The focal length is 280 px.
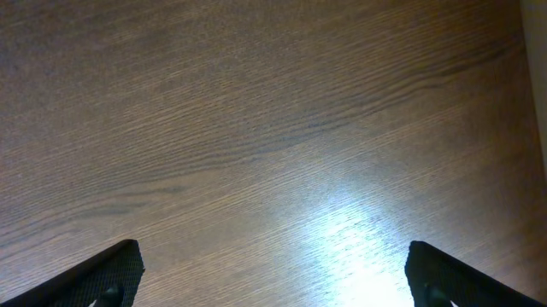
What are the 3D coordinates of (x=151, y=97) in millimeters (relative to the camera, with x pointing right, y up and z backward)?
(-101, 46, -234)

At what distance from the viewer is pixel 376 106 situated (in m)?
0.266

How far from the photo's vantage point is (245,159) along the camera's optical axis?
0.835 ft

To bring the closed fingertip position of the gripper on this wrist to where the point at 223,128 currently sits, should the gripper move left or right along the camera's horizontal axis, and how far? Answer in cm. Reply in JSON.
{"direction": "left", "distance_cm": 4.2}

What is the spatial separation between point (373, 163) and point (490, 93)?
144mm

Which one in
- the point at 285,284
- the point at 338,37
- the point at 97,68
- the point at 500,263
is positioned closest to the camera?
the point at 97,68

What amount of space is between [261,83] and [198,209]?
0.129 meters

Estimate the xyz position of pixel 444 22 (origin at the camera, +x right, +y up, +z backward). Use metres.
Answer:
(0.167, 0.125, -0.264)

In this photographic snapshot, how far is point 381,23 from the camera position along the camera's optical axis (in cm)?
25.4

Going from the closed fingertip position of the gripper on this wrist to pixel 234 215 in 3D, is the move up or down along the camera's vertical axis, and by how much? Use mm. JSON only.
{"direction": "down", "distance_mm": 25}

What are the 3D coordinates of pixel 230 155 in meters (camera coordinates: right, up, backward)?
(-0.037, -0.003, -0.252)

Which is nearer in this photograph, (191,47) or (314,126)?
(191,47)

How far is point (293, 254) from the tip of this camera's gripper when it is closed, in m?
0.197

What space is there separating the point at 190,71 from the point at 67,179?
0.458 ft

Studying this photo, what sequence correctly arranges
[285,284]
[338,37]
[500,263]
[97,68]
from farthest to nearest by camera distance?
[500,263] > [285,284] > [338,37] > [97,68]

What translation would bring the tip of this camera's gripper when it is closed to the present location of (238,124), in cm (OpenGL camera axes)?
(-2.8, 6.0, -15.4)

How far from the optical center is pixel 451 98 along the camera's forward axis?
0.910ft

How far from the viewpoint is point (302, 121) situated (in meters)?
0.257

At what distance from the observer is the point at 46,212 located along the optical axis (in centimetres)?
23.6

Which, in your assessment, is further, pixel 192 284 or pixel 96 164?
pixel 192 284

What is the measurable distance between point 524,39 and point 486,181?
15.0 centimetres

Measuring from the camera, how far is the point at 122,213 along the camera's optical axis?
24.6 centimetres

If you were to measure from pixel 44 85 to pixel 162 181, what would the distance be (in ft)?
0.392

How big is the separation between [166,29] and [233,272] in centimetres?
22.9

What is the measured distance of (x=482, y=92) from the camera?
0.925ft

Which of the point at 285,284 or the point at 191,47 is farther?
the point at 285,284

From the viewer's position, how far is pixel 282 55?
0.803 feet
